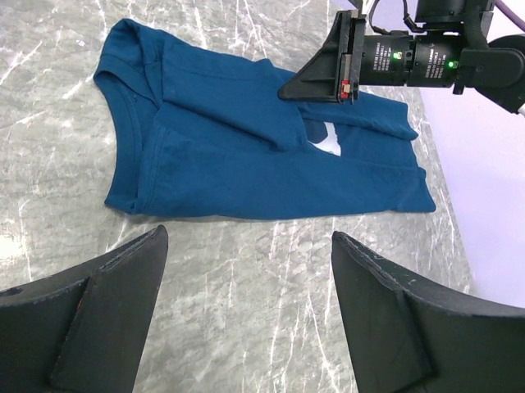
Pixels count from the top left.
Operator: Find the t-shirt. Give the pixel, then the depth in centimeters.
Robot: (222,155), 36.9 cm
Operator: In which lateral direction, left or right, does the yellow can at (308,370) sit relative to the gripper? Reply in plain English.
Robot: There isn't a yellow can in this view.
